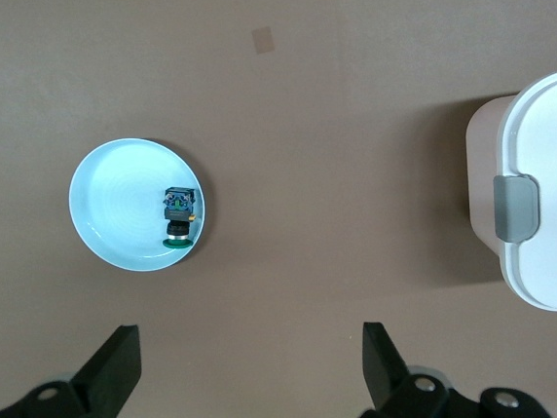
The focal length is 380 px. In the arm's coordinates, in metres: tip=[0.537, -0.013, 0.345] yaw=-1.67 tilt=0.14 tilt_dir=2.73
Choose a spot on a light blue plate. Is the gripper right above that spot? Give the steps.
Light blue plate: at (122, 179)
Going straight down, the gripper lands at: (280, 176)
Offset right in the image ≈ -0.219 m
Offset up in the image ≈ -0.001 m
Image right, in the arm's axes = (cos(yaw), sin(yaw)) = (cos(-1.67), sin(-1.67)) = (-0.099, -0.995)
Image up, in the arm's axes = (-sin(yaw), cos(yaw)) = (0.995, -0.099)
Move = offset right × image right + offset up × image up = -0.219 × (-0.099, -0.995) + (-0.001) × (0.995, -0.099) = (0.021, 0.218) m
Goal = tip + move = (0.537, -0.013) + (0.021, 0.218) = (0.558, 0.205) m
Length of the move = √(0.021² + 0.218²) = 0.219 m
Lined up (within 0.02 m)? 0.219 ≥ 0.02, so no
